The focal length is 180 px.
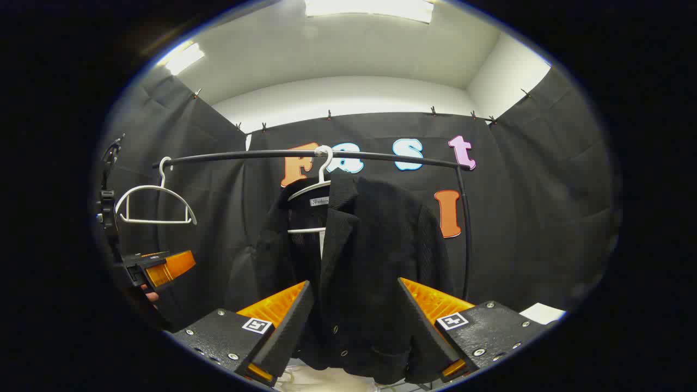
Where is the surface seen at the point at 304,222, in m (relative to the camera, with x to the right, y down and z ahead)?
(-0.096, 0.055, 0.355)

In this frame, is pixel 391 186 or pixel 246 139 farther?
pixel 246 139

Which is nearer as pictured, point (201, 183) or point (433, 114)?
point (201, 183)

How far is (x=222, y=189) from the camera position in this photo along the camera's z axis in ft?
3.004

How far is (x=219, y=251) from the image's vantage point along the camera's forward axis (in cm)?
84.0

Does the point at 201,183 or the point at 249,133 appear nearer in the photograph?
the point at 201,183

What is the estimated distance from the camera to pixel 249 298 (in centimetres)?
87.1

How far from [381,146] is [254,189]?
0.930 m

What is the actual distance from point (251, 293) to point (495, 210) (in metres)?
1.740

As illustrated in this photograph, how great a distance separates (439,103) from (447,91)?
451mm

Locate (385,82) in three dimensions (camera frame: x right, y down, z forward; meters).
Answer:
(0.457, -1.726, 1.747)

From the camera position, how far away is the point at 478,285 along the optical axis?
2.452 feet

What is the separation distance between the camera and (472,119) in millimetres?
998

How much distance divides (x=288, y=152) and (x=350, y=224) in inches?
9.30

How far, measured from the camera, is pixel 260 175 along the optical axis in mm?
1132

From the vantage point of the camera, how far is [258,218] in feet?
3.620

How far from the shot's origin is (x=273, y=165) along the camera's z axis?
1.171 meters
